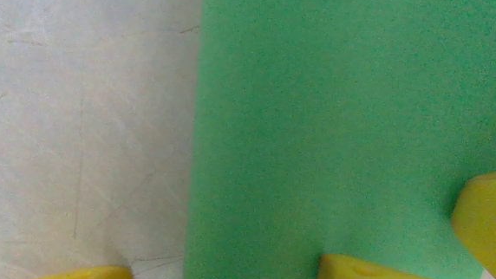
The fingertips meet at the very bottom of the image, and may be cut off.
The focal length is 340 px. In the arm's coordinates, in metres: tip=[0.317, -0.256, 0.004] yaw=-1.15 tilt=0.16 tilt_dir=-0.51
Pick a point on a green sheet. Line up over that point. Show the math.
Green sheet: pixel (346, 110)
Going straight down, the gripper lands at: (216, 272)
Gap right in the image ≈ 0.027 m
Gap up in the image ≈ 0.047 m
Image right, in the arm's axes = (cos(yaw), sin(yaw)) = (cos(-1.15), sin(-1.15)) = (0.408, -0.913)
Image up, in the arm's axes = (-sin(yaw), cos(yaw)) = (0.913, 0.408)
Move = gap right × image right + gap up × image up = 0.027 × (0.408, -0.913) + 0.047 × (0.913, 0.408) = (0.054, -0.005) m
Goal = tip + move = (0.317, -0.256) + (0.054, -0.005) = (0.371, -0.261) m
Distance to move = √(0.054² + (-0.005)²) = 0.054 m
Already lined up (within 0.02 m)? 0.054 ≥ 0.02, so no
